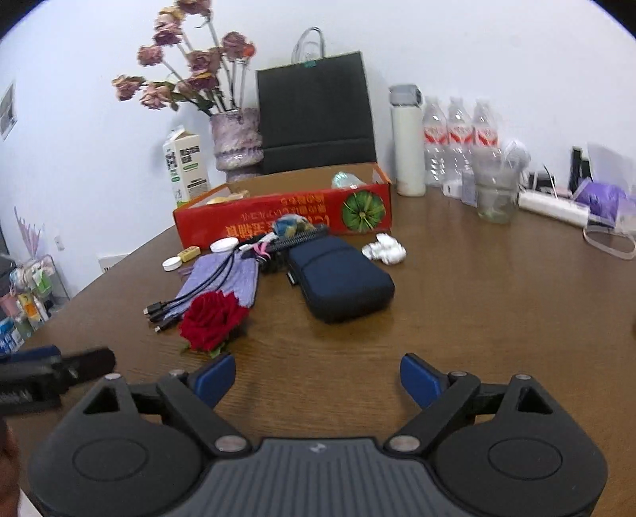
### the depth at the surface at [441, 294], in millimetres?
about 252 mm

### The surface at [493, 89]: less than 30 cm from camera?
no

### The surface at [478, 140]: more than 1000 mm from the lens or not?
no

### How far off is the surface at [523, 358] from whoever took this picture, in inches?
about 6.6 in

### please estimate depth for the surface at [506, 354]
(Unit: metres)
about 0.175 m

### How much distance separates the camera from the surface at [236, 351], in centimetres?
about 22.1 cm

